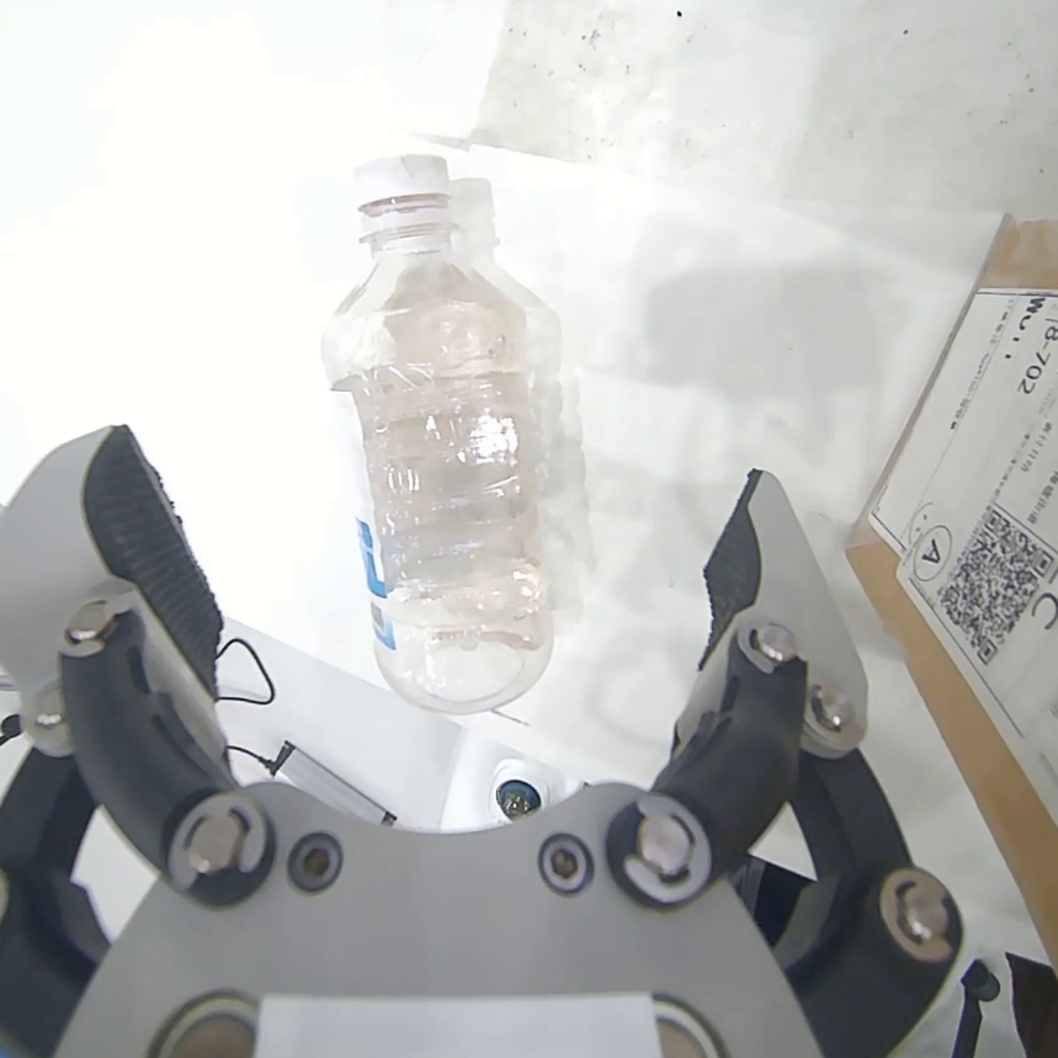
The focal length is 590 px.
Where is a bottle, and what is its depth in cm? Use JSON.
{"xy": [426, 349], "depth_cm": 16.9}
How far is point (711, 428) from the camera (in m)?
0.20
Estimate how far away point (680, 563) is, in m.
0.22
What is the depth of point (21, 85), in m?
0.26
